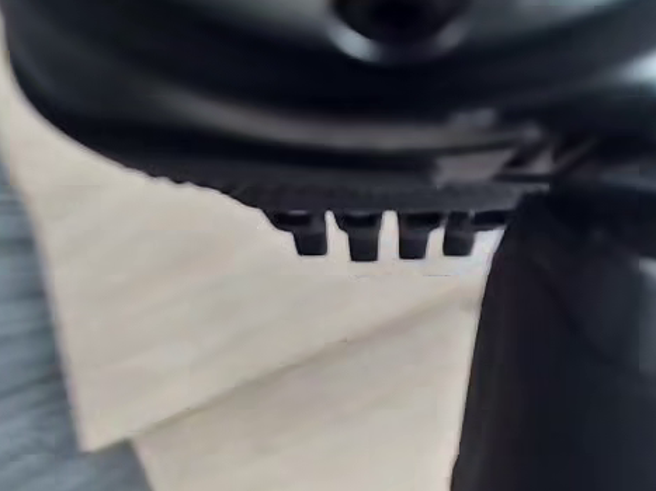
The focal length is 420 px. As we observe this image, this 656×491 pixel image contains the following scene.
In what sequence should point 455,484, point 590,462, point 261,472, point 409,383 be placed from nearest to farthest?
point 590,462, point 455,484, point 409,383, point 261,472

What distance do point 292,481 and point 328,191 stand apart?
0.616 metres

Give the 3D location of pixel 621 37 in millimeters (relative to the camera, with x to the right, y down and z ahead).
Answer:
(31, -22, 43)

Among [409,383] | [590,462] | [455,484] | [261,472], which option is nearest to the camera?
[590,462]

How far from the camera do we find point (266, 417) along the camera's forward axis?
588 millimetres

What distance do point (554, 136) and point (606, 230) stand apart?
13mm

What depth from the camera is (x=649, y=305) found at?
41 millimetres

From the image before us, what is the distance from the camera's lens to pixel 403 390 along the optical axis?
0.494 m

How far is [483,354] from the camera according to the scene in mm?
62

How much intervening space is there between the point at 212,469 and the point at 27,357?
1.048 ft

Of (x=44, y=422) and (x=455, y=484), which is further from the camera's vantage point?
(x=44, y=422)

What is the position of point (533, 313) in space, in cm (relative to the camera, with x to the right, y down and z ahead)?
(2.7, 0.9, 5.1)

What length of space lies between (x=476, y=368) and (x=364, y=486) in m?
0.552

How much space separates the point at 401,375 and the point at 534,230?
1.549 ft

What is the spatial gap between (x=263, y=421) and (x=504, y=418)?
0.594 metres

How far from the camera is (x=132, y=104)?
0.055 meters

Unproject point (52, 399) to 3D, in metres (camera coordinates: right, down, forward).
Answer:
(-0.405, 0.232, 0.672)

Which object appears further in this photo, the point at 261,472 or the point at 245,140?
the point at 261,472

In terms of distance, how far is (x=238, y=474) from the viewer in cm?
61.8

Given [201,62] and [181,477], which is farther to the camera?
[181,477]

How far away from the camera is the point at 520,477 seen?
5.0 centimetres

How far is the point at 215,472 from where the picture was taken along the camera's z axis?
0.636 m

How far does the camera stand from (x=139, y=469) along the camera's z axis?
717mm
